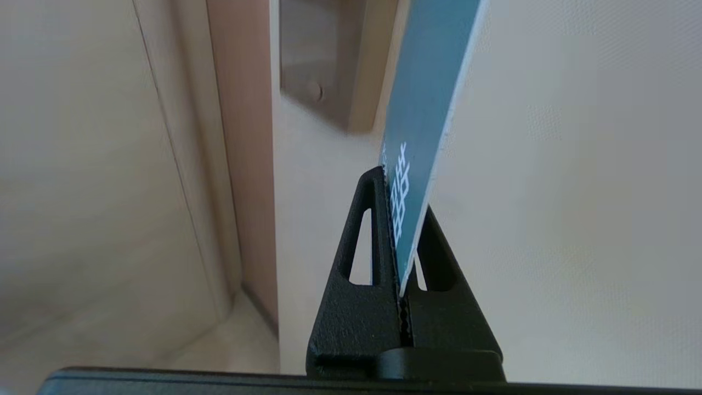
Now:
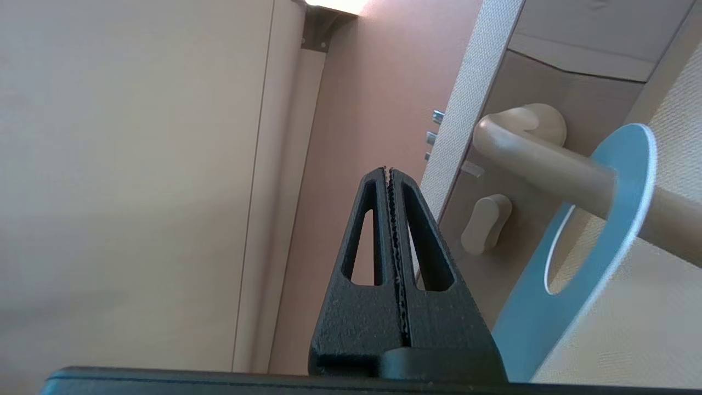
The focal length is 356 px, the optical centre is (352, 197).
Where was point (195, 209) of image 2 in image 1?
[82, 71]
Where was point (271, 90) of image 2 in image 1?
out of view
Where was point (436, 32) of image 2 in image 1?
out of view
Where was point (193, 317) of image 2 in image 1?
[131, 191]
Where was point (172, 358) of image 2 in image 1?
[126, 233]
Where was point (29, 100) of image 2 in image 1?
out of view
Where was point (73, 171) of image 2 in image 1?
out of view
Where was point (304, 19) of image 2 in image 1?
out of view
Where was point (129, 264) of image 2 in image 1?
[30, 142]
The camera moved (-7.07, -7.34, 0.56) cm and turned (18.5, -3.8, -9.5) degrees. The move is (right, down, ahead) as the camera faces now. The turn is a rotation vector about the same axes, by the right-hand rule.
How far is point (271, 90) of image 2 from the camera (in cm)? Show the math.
Match in image 1: out of view, so can't triangulate
Depth by eye ≈ 47.9 cm
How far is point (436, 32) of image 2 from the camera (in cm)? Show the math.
Match in image 1: out of view, so can't triangulate
Depth by eye ≈ 35.2 cm
